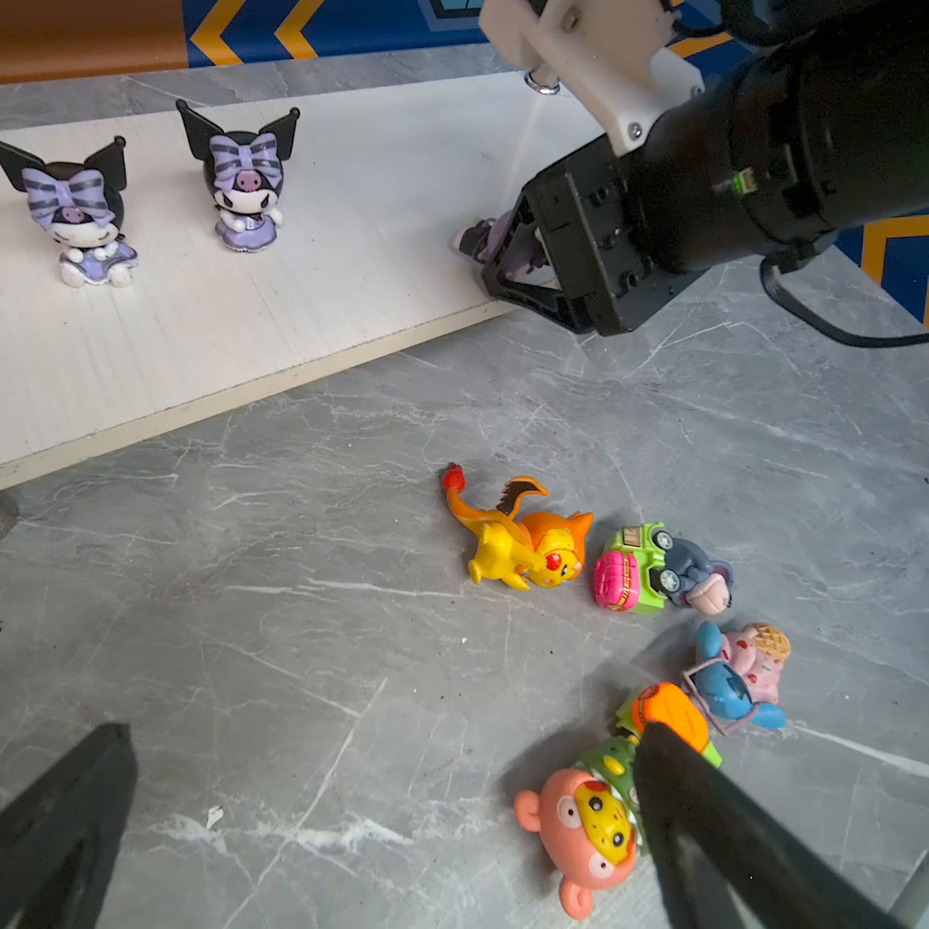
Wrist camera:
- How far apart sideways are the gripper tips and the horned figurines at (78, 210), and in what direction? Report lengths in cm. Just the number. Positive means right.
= -13.2
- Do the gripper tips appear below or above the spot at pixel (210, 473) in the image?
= below
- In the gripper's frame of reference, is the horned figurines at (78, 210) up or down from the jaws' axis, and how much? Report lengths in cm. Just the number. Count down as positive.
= -7.5
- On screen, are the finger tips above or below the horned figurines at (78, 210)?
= below
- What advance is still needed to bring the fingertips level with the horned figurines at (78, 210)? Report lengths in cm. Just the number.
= 18.1
